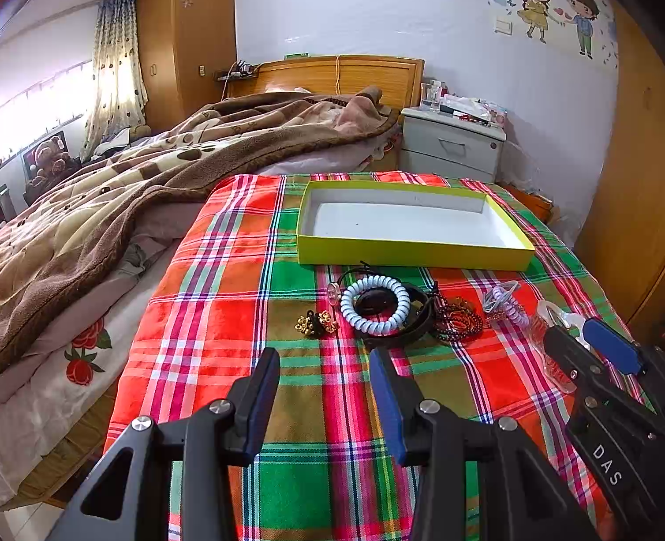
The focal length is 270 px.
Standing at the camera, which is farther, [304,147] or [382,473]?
[304,147]

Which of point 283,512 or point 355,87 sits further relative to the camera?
point 355,87

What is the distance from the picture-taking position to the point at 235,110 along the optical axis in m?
1.22

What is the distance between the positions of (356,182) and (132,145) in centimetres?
207.4

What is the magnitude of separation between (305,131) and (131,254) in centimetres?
55.8

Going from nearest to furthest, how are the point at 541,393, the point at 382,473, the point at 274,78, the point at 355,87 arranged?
the point at 382,473 < the point at 541,393 < the point at 355,87 < the point at 274,78

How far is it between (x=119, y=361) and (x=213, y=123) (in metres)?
1.15

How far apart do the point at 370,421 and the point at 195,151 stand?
0.89m

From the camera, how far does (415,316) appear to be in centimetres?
20.1

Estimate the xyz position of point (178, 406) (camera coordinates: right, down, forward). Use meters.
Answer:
(-0.108, 0.095, 0.151)

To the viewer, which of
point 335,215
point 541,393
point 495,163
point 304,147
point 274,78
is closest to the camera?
point 541,393

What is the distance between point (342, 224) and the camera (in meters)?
0.33

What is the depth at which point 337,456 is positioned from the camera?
5.39 inches

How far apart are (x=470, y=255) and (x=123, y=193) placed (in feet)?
2.44

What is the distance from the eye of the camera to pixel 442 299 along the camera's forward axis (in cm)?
23.7

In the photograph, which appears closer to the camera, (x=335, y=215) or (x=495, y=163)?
(x=335, y=215)

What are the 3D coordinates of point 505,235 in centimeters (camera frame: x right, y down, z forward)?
(24.0, -5.1, 32.0)

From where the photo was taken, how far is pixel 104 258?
1.136ft

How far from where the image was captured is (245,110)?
115.4 cm

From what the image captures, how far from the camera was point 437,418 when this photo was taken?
69 mm

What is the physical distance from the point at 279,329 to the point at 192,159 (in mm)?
750

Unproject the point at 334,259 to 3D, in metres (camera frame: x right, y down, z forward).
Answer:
(0.002, -0.011, 0.269)

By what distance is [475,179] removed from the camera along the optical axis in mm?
875
